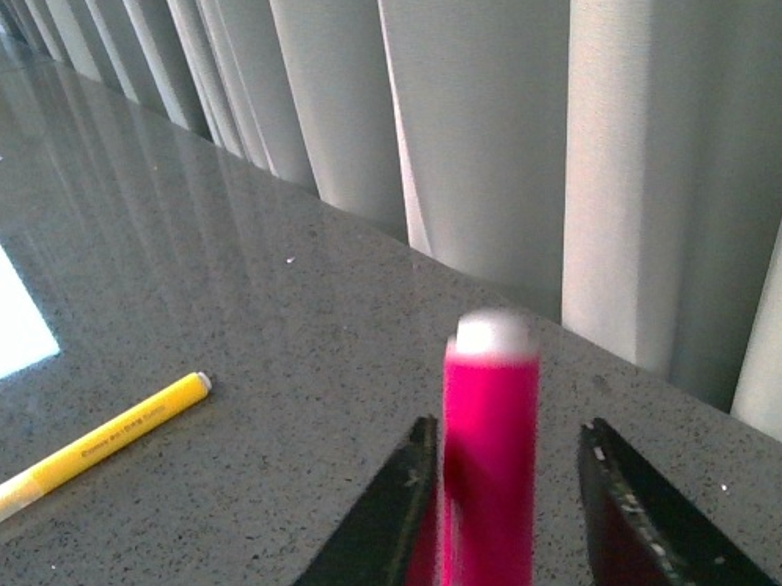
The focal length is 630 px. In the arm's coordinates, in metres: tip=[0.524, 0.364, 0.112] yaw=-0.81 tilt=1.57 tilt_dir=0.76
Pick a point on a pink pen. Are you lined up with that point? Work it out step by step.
Pink pen: at (492, 358)
Where the gripper would land, going straight down: (494, 435)
Offset right in the picture ≈ 0.000 m
Offset up in the picture ≈ -0.001 m
Picture right, in the arm's axes = (cos(yaw), sin(yaw)) = (cos(-0.81), sin(-0.81)) = (0.689, -0.724)
Picture up, in the arm's axes = (-sin(yaw), cos(yaw)) = (0.724, 0.689)
Move = offset right × picture right + offset up × picture up = 0.000 × (0.689, -0.724) + (-0.001) × (0.724, 0.689) = (-0.001, -0.001) m
New position = tip + move = (0.524, 0.364) + (-0.001, -0.001) = (0.523, 0.363) m
Distance to move = √((-0.001)² + (-0.001)²) = 0.001 m
Lined up (within 0.02 m)? 0.001 < 0.02, so yes
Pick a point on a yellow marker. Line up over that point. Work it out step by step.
Yellow marker: at (118, 432)
Where the gripper would land, going straight down: (494, 435)
Offset right in the picture ≈ -0.202 m
Offset up in the picture ≈ 0.179 m
Picture right, in the arm's axes = (cos(yaw), sin(yaw)) = (cos(-0.81), sin(-0.81)) = (0.689, -0.724)
Picture up, in the arm's axes = (-sin(yaw), cos(yaw)) = (0.724, 0.689)
Move = offset right × picture right + offset up × picture up = -0.202 × (0.689, -0.724) + 0.179 × (0.724, 0.689) = (-0.010, 0.270) m
New position = tip + move = (0.524, 0.364) + (-0.010, 0.270) = (0.514, 0.634) m
Distance to move = √((-0.010)² + 0.270²) = 0.270 m
Lined up already (within 0.02 m)? 0.270 ≥ 0.02, so no
